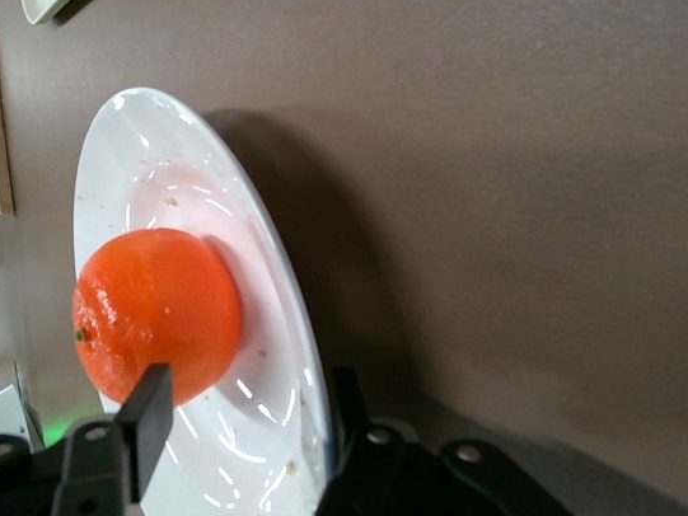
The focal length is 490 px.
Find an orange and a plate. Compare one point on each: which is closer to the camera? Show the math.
Orange: pixel (155, 300), depth ≈ 17.5 cm
Plate: pixel (248, 446), depth ≈ 22.0 cm
Comparison: 17.5 < 22.0
Closer: orange
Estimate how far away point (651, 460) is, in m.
0.102
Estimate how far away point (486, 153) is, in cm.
12.1
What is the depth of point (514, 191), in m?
0.117
